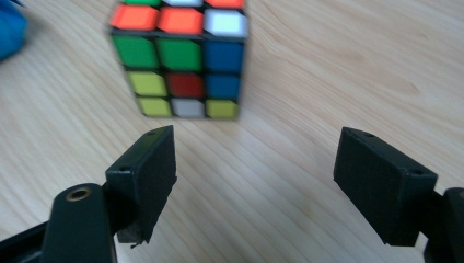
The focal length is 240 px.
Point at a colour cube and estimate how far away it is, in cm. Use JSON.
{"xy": [180, 37], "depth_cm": 9.2}
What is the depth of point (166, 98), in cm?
12.2
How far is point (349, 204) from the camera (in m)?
0.116
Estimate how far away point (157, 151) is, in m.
0.070
